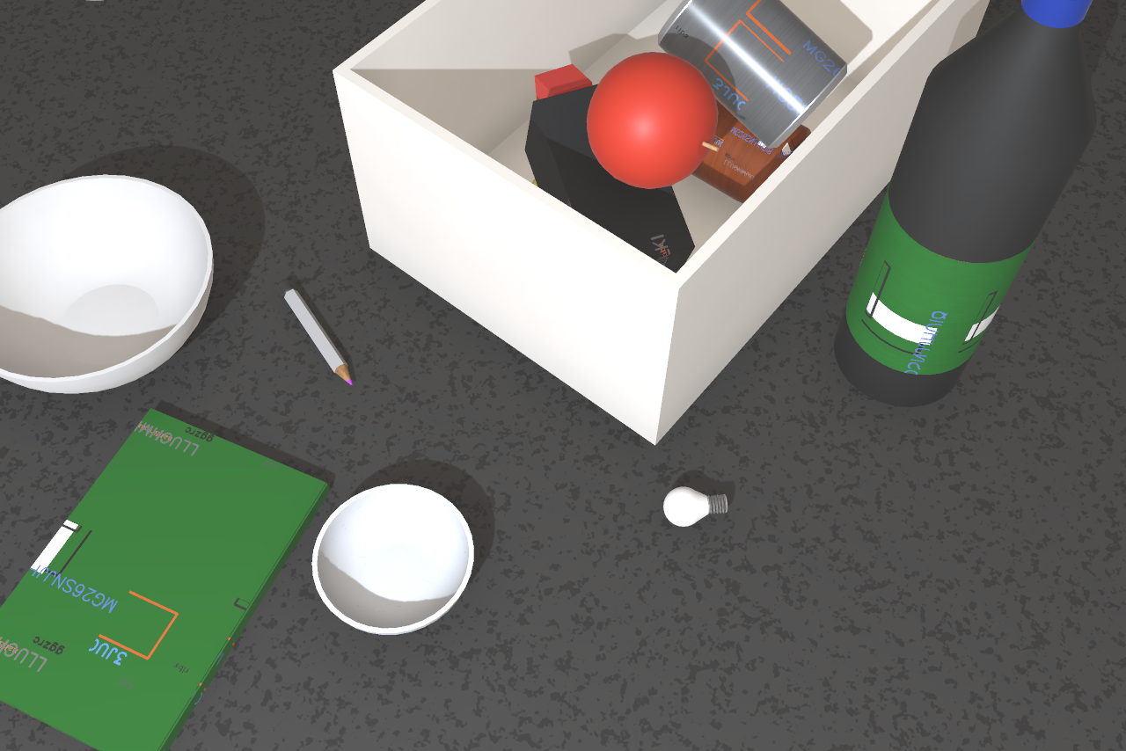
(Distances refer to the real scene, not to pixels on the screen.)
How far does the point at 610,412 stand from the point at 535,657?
173 millimetres

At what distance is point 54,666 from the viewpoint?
0.663 meters

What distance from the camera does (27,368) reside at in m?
0.763

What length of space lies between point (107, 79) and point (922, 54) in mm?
631

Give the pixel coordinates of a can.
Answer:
[756, 61]

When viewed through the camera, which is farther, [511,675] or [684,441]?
[684,441]

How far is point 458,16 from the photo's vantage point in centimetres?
76.1

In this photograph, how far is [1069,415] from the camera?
0.771m

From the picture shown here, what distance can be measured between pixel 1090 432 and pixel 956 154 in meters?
0.274

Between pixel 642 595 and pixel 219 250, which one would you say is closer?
pixel 642 595

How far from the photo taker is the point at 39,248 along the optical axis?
80.6 centimetres

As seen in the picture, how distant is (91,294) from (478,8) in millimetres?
337

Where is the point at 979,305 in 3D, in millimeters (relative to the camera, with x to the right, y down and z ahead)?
(245, -41, 680)

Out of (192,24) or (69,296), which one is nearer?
(69,296)

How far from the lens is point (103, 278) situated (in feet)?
2.693

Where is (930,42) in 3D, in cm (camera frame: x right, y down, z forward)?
(23.8, -21.6, 74.9)

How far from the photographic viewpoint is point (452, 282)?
792 millimetres

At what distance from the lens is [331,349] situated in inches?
30.86

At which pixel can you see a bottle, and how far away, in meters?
[967, 201], 0.607 meters
